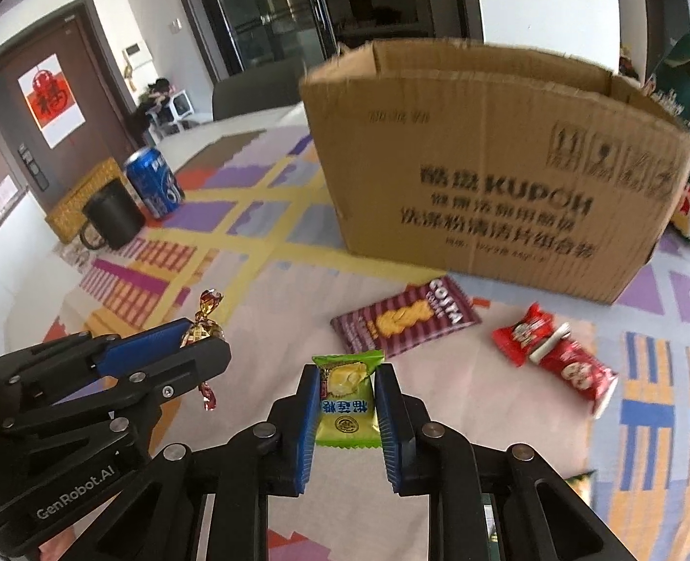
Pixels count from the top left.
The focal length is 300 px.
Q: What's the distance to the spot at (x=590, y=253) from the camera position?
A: 0.143 meters.
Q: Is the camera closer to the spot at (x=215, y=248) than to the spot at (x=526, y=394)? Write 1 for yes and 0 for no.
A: 0
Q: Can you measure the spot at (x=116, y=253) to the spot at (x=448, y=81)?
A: 0.500 meters.
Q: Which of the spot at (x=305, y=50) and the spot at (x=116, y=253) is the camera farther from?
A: The spot at (x=305, y=50).
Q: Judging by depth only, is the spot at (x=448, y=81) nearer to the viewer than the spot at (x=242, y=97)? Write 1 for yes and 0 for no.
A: 1
